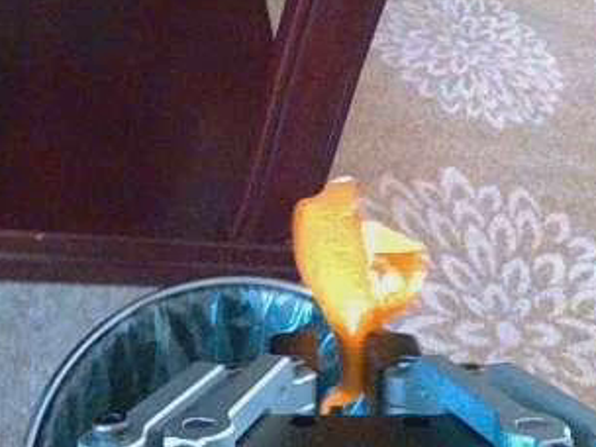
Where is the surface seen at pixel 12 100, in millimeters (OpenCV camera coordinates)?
(-268, -116, 715)

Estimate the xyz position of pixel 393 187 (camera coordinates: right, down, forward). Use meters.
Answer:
(0.112, -0.044, 0.908)

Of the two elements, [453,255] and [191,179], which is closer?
[191,179]

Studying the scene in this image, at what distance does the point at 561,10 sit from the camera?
1.294m

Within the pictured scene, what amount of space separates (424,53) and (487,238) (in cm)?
32.4

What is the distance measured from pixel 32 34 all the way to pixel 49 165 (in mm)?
165

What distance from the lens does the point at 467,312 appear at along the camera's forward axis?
32.55 inches

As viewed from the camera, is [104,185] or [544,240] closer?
[104,185]

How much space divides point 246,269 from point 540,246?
0.394 meters

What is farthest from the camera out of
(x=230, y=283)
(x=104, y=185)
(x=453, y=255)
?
(x=453, y=255)

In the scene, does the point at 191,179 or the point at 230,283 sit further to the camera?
the point at 191,179

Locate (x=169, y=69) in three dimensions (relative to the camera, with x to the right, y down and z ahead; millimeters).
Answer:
(-135, -162, 799)

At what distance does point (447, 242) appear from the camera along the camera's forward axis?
881 millimetres

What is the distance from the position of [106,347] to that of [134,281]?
1.014 ft

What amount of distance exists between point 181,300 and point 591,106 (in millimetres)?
900

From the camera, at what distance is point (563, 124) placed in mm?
1088

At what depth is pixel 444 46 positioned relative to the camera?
1.121 m

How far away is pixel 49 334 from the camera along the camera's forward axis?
664 millimetres

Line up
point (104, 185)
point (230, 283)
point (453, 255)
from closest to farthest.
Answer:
point (230, 283)
point (104, 185)
point (453, 255)

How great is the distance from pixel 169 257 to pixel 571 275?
489mm

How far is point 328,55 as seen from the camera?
1.919 feet

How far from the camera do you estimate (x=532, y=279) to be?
887 millimetres

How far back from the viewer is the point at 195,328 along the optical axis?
43.6 cm
